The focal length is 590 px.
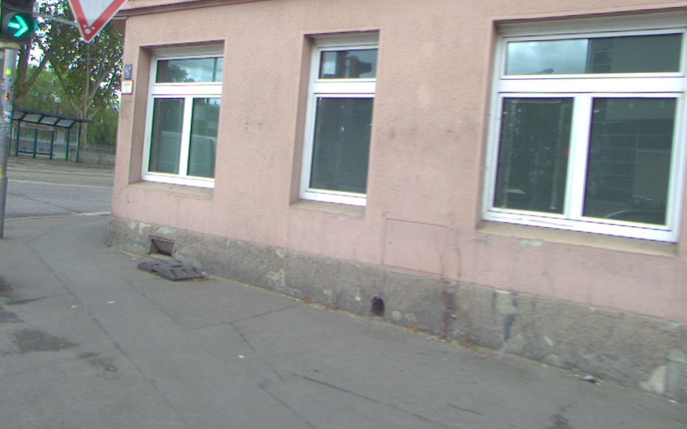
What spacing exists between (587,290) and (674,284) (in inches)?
25.1

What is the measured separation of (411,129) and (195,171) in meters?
3.38

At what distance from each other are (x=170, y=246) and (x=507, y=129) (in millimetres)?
4607

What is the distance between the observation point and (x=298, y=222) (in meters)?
6.65

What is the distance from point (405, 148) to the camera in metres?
5.92

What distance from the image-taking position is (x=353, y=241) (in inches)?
246

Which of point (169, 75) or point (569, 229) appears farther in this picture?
point (169, 75)

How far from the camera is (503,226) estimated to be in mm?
5645

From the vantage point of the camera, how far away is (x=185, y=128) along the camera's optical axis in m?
7.93

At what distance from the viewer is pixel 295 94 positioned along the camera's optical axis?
6663 mm

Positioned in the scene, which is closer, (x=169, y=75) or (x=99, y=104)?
(x=169, y=75)

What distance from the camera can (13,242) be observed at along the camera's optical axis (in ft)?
27.8

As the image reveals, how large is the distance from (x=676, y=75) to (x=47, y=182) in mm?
19237

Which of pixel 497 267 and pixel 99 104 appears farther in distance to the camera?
pixel 99 104

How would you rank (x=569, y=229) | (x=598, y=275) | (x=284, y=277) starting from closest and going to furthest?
(x=598, y=275)
(x=569, y=229)
(x=284, y=277)

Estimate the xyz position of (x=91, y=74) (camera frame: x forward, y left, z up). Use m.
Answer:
(48.62, 21.08, 11.26)

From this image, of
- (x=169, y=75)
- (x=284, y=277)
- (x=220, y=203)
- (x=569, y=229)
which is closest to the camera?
(x=569, y=229)

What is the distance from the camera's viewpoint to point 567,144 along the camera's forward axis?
5.33 m

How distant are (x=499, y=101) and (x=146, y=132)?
5059 mm

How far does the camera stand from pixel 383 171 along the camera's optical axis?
6077mm

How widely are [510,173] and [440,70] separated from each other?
1156mm

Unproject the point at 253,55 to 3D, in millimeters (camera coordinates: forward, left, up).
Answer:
(6954, 1072, 1820)

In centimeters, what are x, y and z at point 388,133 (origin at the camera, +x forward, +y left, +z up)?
(606, -46, 80)
